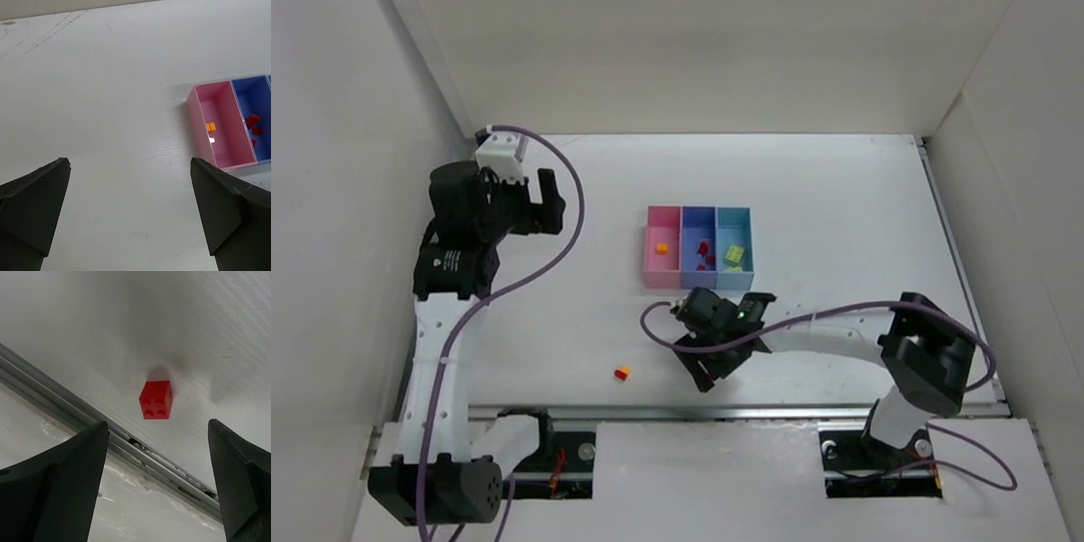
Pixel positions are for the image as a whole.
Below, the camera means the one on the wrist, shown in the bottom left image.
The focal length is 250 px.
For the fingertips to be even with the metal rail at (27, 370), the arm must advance 0.041 m.
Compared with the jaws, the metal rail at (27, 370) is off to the left.
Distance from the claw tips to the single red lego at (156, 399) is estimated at 0.017 m.
